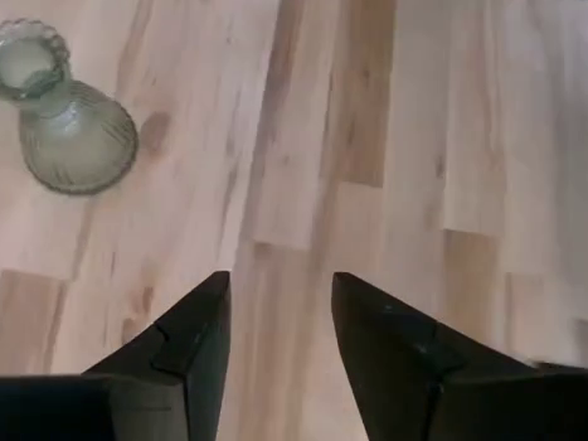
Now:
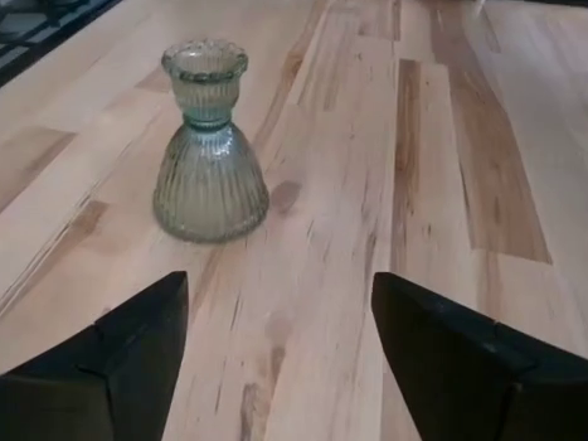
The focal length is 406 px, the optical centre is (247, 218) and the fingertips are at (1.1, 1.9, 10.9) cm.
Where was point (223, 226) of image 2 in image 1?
[94, 180]
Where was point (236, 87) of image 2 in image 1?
[65, 83]
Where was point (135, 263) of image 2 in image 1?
[21, 220]
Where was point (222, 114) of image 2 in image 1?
[61, 102]
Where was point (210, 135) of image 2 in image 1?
[56, 119]
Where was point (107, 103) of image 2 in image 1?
out of view
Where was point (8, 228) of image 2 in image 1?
out of view
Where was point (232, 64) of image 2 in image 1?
[52, 57]
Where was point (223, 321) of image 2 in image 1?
[104, 270]
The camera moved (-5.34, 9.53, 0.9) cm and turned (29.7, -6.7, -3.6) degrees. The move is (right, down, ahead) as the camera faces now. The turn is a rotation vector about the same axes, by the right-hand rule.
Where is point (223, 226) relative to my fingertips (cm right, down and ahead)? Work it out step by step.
Match in image 1: (94, 180)
Lens distortion: small
With the camera's turn undone = (94, 180) rotated by (-29.7, 6.7, 3.6) degrees = (132, 390)
Shift in y = 390 - 226 = 164 px
Pixels from centre = 390 - 218 = 172 px
Depth = (focal length * move down - pixels from centre * move ahead) / shift = (406 * 9.53 - 172 * 0.9) / 164 = (3869.18 - 154.8) / 164 = 3714.38 / 164 = 22.6 cm
Right of the camera = (x - centre x) * depth / focal length = (223 - 247) * 22.6 / 406 = -1.3 cm
Down from the camera = (y - centre y) * depth / focal length = (226 - 218) * 22.6 / 406 = 0.4 cm
Offset = (right, down, depth) - fingertips = (-1.3, 0.4, 22.6) - (1.1, 1.9, 10.9) = (-2.4, -1.5, 11.7) cm
Would closing now pinch that exact spot? no
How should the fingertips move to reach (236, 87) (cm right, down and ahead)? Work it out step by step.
Match in image 1: (65, 83)
Lens distortion: small
With the camera's turn undone = (65, 83) rotated by (-29.7, 6.7, 3.6) degrees = (127, 291)
Shift in y = 291 - 87 = 204 px
Pixels from centre = 291 - 218 = 73 px
Depth = (focal length * move down - pixels from centre * move ahead) / shift = (406 * 9.53 - 73 * 0.9) / 204 = (3869.18 - 65.7) / 204 = 3803.48 / 204 = 18.6 cm
Right of the camera = (x - centre x) * depth / focal length = (236 - 247) * 18.6 / 406 = -0.5 cm
Down from the camera = (y - centre y) * depth / focal length = (87 - 218) * 18.6 / 406 = -6.0 cm
Offset = (right, down, depth) - fingertips = (-0.5, -6.0, 18.6) - (1.1, 1.9, 10.9) = (-1.6, -7.9, 7.7) cm
Would closing now pinch that exact spot? no
